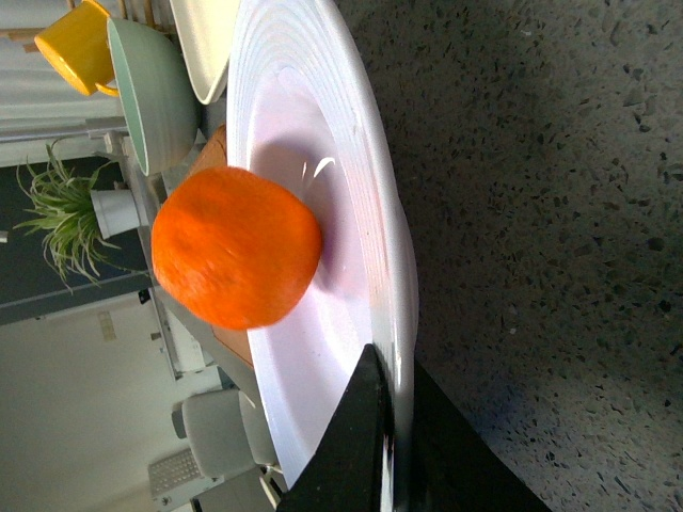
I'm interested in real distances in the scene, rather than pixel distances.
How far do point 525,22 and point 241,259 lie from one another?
113 millimetres

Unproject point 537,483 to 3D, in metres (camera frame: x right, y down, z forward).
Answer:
(0.061, 0.069, 0.132)

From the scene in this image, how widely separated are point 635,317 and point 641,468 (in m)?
0.039

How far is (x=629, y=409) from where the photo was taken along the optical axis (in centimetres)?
10.0

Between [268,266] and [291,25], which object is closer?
[291,25]

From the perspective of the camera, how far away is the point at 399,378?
7.5 centimetres

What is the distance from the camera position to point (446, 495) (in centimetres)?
6.2

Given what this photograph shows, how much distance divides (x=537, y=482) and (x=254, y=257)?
12.0 cm

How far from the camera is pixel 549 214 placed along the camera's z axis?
0.107 meters

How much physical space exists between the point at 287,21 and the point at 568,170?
98 mm

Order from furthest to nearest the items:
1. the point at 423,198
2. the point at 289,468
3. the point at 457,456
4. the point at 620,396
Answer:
1. the point at 289,468
2. the point at 423,198
3. the point at 620,396
4. the point at 457,456

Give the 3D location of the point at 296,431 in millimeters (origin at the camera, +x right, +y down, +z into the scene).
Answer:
(-22, 82, 204)

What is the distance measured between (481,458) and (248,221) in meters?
0.117

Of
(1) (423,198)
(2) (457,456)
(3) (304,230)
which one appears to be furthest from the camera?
(3) (304,230)

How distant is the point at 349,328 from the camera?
187 mm

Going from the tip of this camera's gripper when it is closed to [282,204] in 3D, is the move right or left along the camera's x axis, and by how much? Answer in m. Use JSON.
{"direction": "left", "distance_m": 0.031}

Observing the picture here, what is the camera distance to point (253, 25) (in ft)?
0.487

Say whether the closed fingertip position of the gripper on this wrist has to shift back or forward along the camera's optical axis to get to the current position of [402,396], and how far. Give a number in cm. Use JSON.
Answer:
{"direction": "back", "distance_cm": 2.3}

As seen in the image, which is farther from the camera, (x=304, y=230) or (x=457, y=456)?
(x=304, y=230)

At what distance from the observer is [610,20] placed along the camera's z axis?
8.5 centimetres

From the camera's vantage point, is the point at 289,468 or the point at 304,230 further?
the point at 289,468

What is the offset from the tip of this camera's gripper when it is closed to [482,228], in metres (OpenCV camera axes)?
(0.034, -0.032, 0.026)

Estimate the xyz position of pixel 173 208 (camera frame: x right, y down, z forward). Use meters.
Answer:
(-0.064, -0.020, 0.160)

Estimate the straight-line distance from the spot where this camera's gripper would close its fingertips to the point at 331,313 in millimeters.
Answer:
99

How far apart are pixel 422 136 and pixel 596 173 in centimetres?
5.9

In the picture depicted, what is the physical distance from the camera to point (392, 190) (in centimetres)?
7.0

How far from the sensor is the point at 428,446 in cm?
6.9
